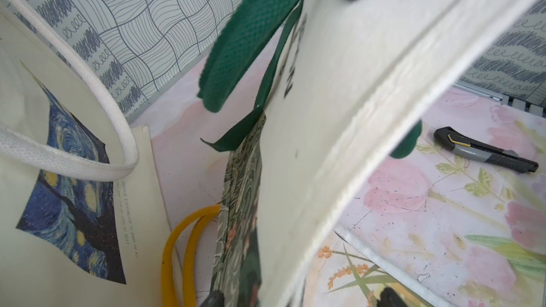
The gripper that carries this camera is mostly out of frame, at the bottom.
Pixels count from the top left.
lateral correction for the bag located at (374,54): right
